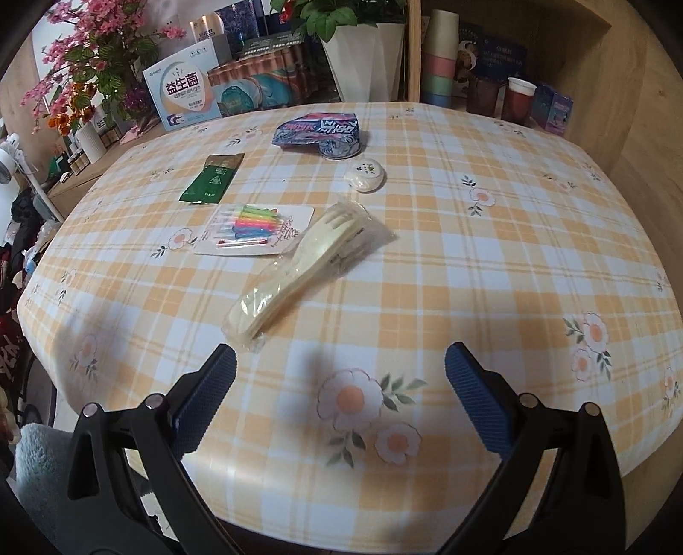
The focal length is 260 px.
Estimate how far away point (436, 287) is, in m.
0.18
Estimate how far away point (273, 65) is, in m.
0.38
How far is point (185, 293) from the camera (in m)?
0.20
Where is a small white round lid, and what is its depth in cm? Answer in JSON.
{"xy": [363, 174], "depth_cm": 24.7}
